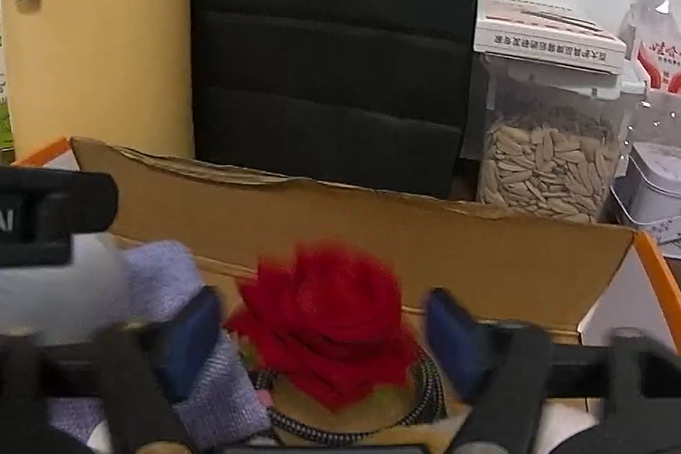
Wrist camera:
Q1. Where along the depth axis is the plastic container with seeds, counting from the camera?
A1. 35.0 cm

